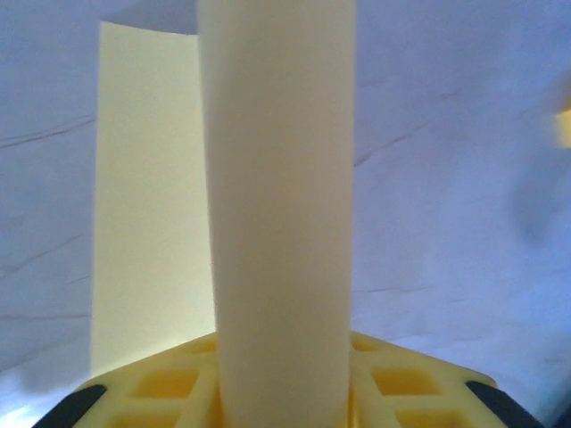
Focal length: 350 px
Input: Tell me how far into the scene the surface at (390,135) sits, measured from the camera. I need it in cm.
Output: 15.7 cm
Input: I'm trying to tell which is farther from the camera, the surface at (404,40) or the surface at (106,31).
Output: The surface at (404,40)
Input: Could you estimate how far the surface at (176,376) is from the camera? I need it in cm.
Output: 7.1 cm
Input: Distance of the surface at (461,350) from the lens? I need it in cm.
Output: 21.1 cm
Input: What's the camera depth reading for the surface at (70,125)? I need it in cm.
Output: 9.1 cm
